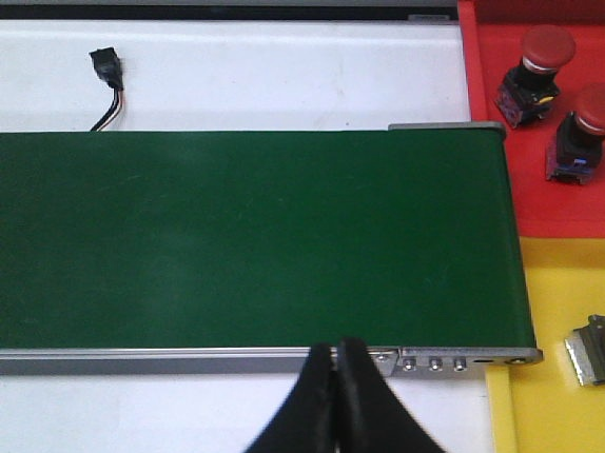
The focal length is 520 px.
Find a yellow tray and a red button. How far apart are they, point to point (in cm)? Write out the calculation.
Yellow tray: at (574, 445), depth ~ 33.0 cm
Red button: at (549, 46), depth ~ 37.2 cm
Gap across the image ~ 26.6 cm
Depth gap = 37.2 - 33.0 = 4.2 cm
Straight-line distance = sqrt(gap across the image**2 + depth gap**2) = sqrt(26.6**2 + 4.2**2) = 26.9 cm
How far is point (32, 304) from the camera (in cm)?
30.7
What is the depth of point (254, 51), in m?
0.479
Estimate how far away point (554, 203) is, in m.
0.403
